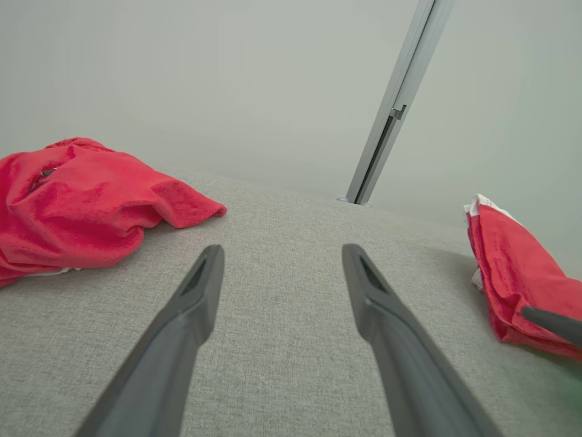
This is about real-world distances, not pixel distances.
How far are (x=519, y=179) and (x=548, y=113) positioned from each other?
16.9 cm

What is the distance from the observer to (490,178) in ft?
2.569

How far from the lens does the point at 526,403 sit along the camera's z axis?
211mm

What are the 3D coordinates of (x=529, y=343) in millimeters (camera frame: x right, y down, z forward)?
(211, 111, 254)

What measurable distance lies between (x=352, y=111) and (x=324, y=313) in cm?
58.0

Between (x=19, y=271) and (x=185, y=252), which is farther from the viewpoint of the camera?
(x=185, y=252)

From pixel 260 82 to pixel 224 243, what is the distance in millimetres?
507

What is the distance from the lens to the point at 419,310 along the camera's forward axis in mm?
268

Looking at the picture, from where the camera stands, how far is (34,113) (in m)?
0.691

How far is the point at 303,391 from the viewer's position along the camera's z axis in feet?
0.603

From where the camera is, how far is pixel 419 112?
706 millimetres

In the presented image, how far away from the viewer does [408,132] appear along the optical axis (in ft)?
2.391

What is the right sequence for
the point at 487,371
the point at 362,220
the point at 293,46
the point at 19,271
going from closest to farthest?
the point at 19,271 < the point at 487,371 < the point at 362,220 < the point at 293,46

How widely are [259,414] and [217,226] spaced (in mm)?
189

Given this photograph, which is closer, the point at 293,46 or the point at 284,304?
the point at 284,304

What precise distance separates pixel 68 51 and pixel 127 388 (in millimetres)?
826

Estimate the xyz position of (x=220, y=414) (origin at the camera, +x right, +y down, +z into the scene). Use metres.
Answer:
(-0.040, 0.111, 0.163)

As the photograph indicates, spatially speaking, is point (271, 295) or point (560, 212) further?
point (560, 212)

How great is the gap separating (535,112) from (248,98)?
67.7 centimetres

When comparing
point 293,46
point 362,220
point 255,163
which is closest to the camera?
point 362,220

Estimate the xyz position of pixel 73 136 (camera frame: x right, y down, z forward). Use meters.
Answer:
(-0.534, -0.200, 0.723)

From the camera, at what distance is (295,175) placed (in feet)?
2.561

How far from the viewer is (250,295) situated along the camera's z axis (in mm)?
238
